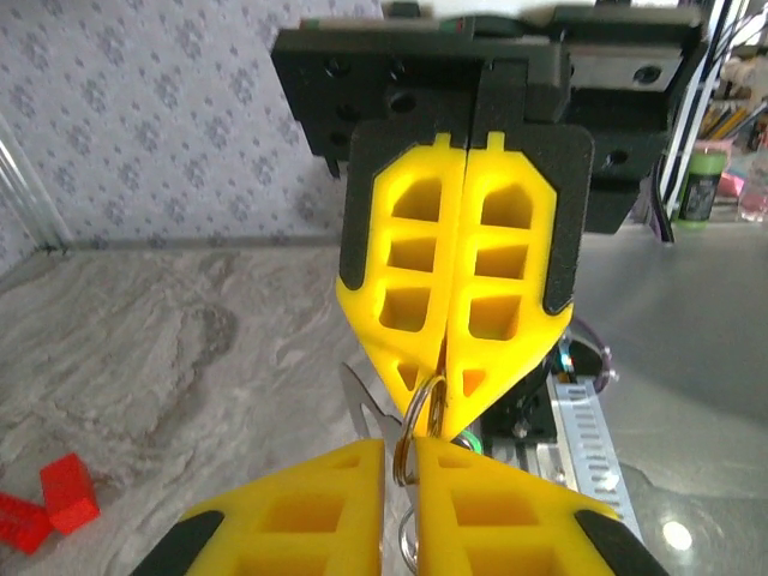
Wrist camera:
the red block at column 67, row 489 left/right of gripper	left
the red block at column 67, row 489 offset above or below gripper aim (wrist camera)	down by 0.261 meters
